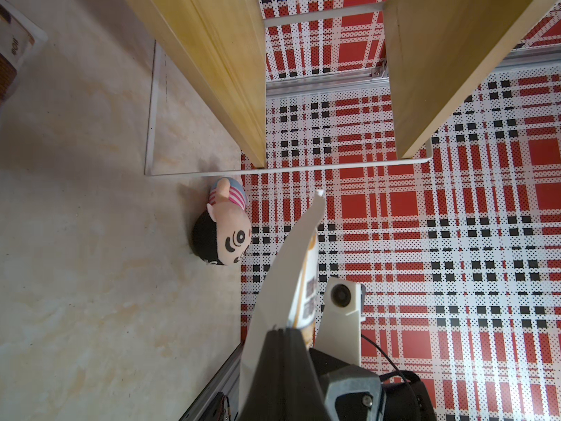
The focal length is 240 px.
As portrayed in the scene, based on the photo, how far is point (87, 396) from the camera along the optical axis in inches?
9.15

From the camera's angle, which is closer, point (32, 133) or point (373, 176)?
point (32, 133)

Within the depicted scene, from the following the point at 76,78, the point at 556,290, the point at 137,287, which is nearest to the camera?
the point at 76,78

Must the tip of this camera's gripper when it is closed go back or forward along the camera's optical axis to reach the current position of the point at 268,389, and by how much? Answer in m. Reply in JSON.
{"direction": "back", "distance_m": 0.031}

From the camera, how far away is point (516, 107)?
66.7cm

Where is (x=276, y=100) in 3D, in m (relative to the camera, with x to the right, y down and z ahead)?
(-0.014, -0.345, 0.785)

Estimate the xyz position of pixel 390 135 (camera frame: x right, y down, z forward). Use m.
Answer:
(0.333, -0.212, 0.713)

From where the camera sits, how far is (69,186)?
22.1 cm

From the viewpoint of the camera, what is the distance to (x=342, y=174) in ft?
2.38

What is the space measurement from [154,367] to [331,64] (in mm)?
775

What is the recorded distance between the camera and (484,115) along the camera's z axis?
0.68 meters

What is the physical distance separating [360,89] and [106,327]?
31.85 inches

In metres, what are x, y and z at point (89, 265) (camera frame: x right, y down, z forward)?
(-0.191, 0.052, 0.238)

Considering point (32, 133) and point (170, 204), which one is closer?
point (32, 133)

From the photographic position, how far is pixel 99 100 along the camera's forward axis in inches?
9.98

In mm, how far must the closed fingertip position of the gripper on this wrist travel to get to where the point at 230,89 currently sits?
173

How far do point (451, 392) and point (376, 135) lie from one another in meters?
0.69

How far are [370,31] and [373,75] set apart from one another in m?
0.14

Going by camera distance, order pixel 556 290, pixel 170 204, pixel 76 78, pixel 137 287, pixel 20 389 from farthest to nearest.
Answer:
pixel 556 290, pixel 170 204, pixel 137 287, pixel 76 78, pixel 20 389

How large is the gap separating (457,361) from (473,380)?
55mm

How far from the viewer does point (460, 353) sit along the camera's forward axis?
627mm

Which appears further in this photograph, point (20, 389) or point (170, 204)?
point (170, 204)

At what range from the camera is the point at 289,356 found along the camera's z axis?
0.08m

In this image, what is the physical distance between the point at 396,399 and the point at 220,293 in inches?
14.90

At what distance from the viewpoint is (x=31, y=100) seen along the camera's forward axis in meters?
0.19

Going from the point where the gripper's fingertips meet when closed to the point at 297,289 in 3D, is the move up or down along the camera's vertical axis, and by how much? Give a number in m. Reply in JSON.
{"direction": "up", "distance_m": 0.020}

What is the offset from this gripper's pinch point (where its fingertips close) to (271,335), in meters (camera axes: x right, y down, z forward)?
(-0.004, -0.006, -0.007)
